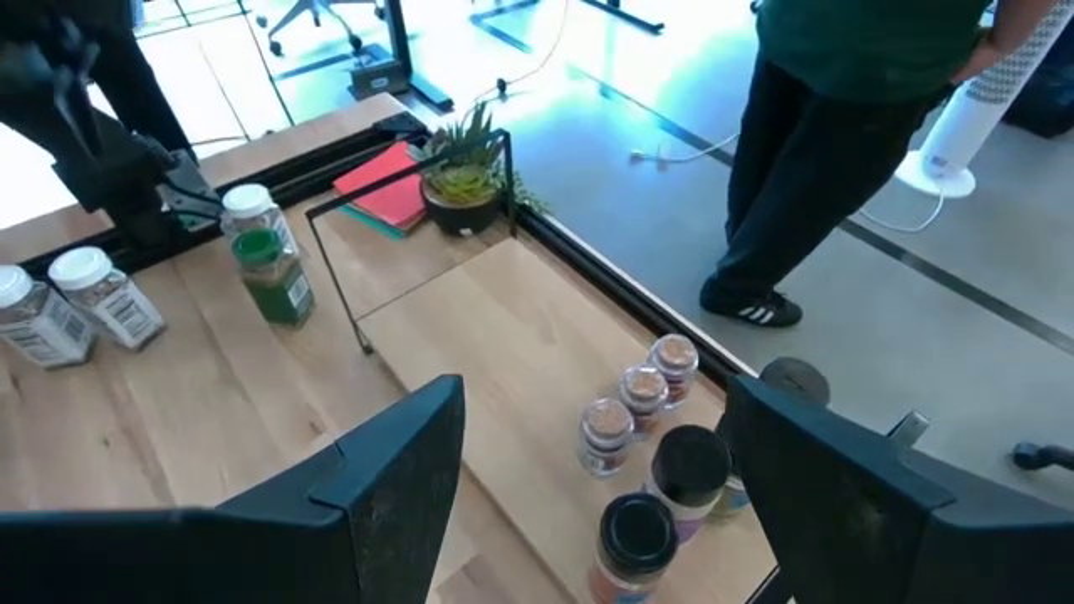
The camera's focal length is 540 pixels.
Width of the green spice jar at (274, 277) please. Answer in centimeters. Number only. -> 5.4
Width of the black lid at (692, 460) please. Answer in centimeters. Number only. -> 4.3
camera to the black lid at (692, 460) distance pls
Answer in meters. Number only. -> 0.326
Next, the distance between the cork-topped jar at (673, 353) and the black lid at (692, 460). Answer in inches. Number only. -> 5.0
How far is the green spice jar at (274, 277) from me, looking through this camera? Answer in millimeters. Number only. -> 525
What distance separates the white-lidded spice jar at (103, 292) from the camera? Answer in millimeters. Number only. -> 510
